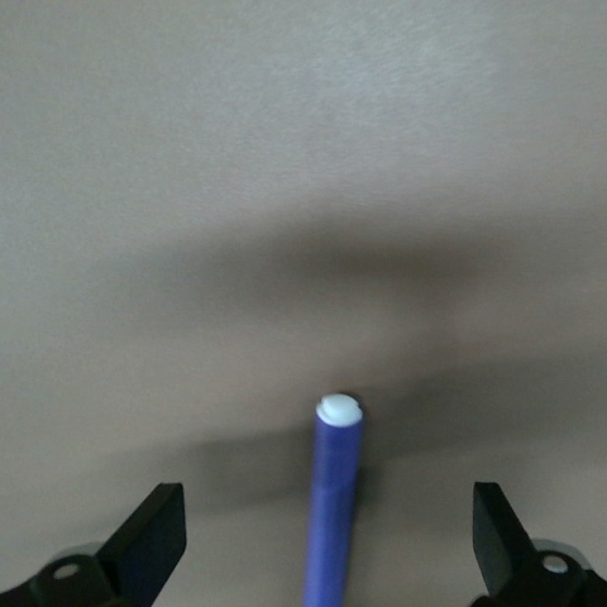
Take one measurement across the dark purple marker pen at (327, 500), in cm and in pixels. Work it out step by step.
Real span ≈ 1.6 cm
Edges: (310, 499), (354, 502)
Apparent span = √((354 − 310)² + (502 − 499)²) = 44 px
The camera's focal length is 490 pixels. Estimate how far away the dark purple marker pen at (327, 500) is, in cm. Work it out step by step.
Distance = focal length × real span ÷ apparent span = 490 × 1.6 ÷ 44 = 17.8 cm
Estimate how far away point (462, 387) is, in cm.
16.8
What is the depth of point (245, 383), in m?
0.17
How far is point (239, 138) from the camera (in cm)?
14.8
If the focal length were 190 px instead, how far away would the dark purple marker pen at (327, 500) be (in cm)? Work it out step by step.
Distance = focal length × real span ÷ apparent span = 190 × 1.6 ÷ 44 = 6.9 cm
